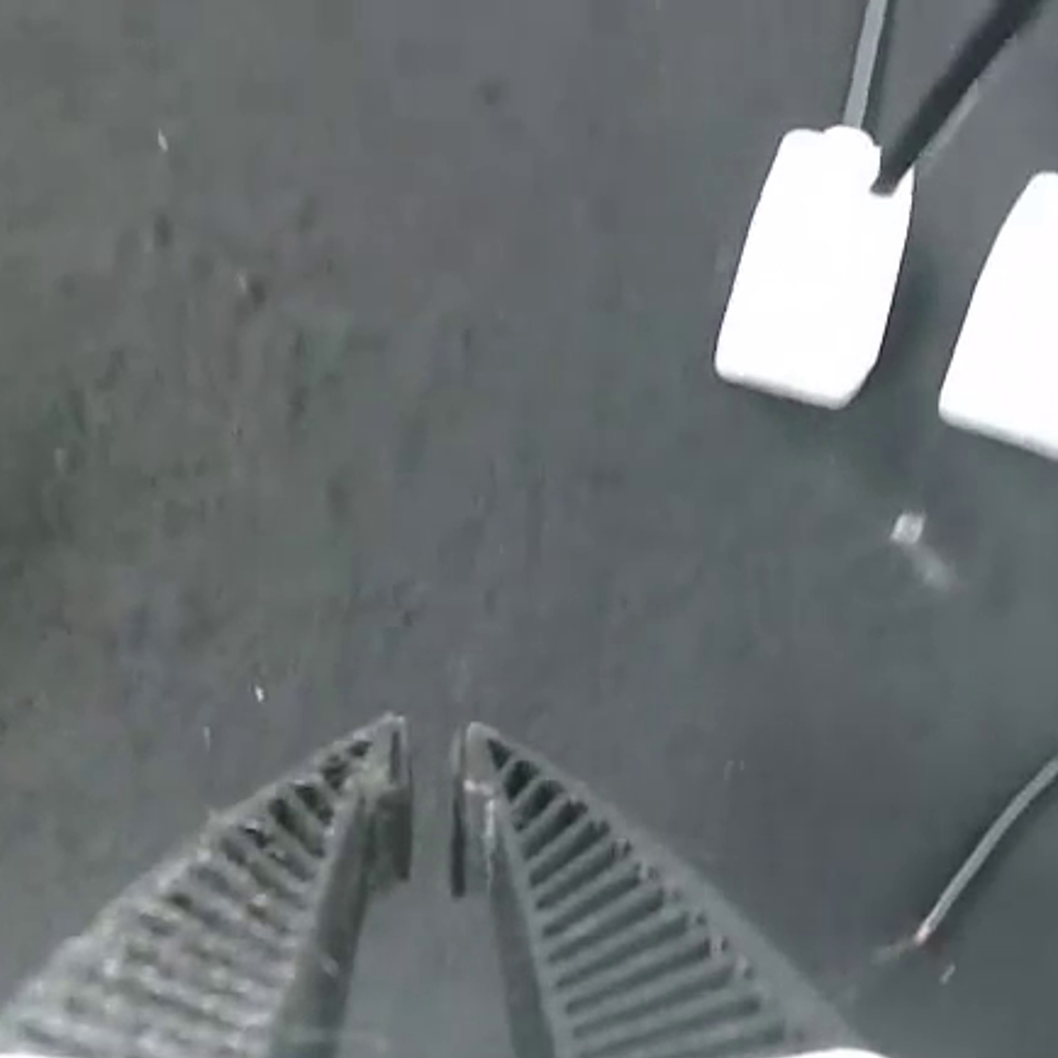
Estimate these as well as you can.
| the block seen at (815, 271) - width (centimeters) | 3 |
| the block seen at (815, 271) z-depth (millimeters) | 227 |
